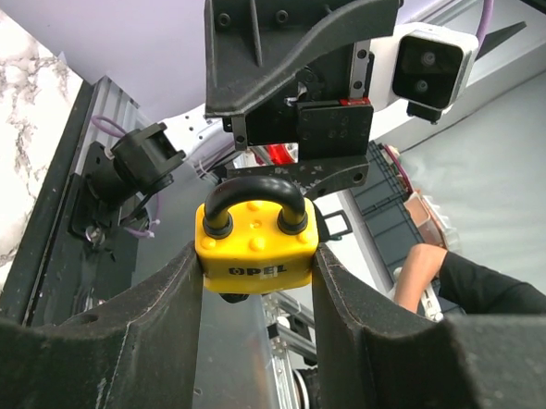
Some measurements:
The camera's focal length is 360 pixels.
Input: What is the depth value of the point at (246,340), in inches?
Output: 28.6
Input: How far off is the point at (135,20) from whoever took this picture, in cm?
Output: 65.9
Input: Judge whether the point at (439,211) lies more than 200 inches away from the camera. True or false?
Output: False.
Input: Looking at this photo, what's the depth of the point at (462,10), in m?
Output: 0.733
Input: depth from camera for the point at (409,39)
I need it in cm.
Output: 22.4
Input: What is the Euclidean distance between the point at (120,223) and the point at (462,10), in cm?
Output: 77.7
